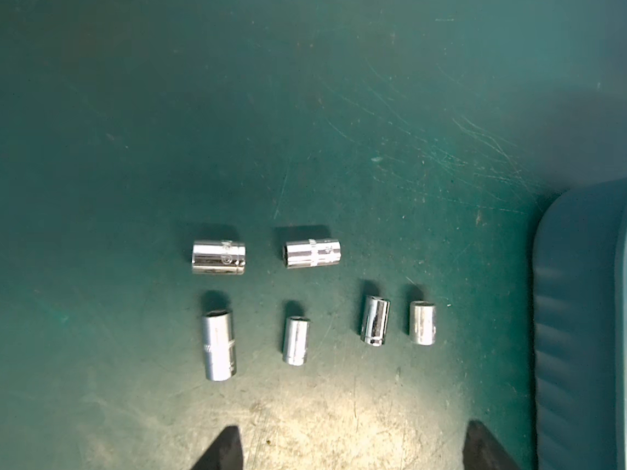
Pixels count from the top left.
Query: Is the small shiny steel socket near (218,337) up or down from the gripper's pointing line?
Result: down
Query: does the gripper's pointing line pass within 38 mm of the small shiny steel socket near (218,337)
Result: no
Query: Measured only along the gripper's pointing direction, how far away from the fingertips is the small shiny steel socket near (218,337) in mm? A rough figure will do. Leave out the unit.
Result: 49
